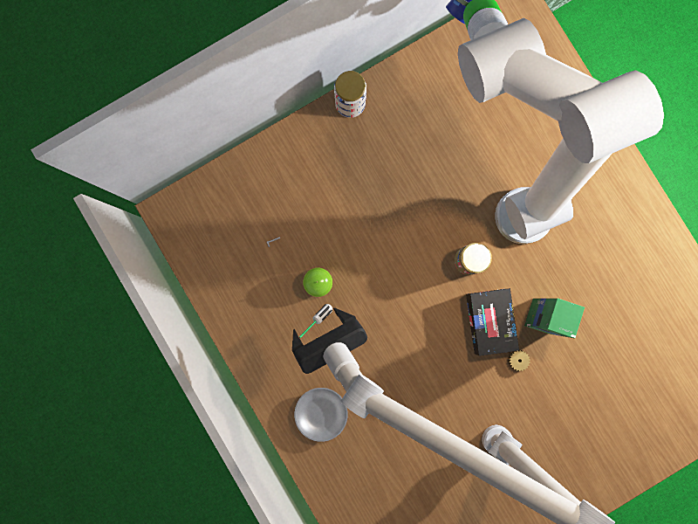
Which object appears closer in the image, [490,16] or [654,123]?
[654,123]

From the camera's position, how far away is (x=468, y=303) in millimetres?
1663

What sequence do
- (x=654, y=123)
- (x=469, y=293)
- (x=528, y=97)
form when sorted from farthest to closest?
1. (x=469, y=293)
2. (x=528, y=97)
3. (x=654, y=123)

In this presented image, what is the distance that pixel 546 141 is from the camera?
1.699 metres

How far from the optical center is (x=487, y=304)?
161.3 centimetres

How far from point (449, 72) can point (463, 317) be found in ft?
2.099

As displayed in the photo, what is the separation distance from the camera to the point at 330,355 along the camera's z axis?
1267 mm

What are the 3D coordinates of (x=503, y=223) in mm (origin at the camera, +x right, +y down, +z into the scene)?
(391, -98, 1652)

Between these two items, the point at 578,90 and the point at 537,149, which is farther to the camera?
the point at 537,149

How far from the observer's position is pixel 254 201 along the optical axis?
5.552ft

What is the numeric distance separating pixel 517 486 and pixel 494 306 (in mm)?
617

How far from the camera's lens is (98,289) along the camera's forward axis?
2466 millimetres

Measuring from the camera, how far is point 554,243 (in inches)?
66.30

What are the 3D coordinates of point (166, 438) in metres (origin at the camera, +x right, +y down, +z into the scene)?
(-0.680, 0.657, 2.434)

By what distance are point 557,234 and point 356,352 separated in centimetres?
60.1

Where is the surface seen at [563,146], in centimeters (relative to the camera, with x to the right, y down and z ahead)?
(38.0, -20.5, 116.1)

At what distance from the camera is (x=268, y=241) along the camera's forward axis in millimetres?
1683

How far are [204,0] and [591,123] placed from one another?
1969 mm

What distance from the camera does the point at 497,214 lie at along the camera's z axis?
1657mm

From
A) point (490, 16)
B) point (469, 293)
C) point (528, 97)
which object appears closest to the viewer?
point (528, 97)

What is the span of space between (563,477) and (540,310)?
43.9 cm

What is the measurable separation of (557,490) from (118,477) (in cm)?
180.8
